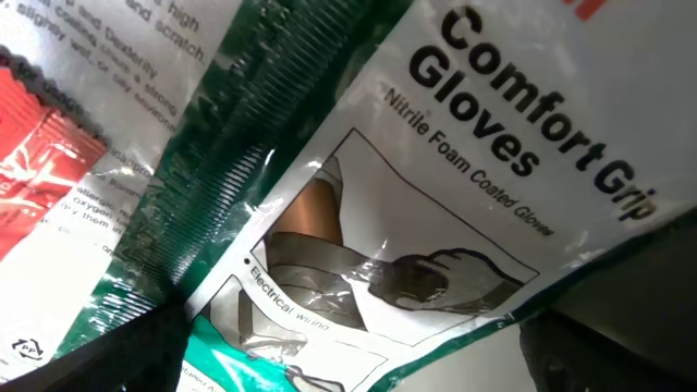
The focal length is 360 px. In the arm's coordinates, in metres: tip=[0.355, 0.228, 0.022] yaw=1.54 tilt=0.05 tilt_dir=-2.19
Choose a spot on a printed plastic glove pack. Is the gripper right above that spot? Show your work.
Printed plastic glove pack: at (436, 218)
Going straight down, the gripper lands at: (348, 321)
Error right in the picture ~ 0.020 m
Error up in the picture ~ 0.035 m
Picture right, in the arm's axes = (cos(yaw), sin(yaw)) = (cos(1.54), sin(1.54)) = (0.031, 1.000)
Picture up, in the arm's axes = (-sin(yaw), cos(yaw)) = (-1.000, 0.031)
Move = error right * picture right + error up * picture up = 0.020 * (0.031, 1.000) + 0.035 * (-1.000, 0.031) = (-0.034, 0.021) m
Target = tip + move = (0.355, 0.228) + (-0.034, 0.021) = (0.321, 0.249) m
Distance to move = sqrt((-0.034)**2 + 0.021**2) = 0.040 m
Lined up (within 0.02 m)? 0.040 >= 0.02, so no
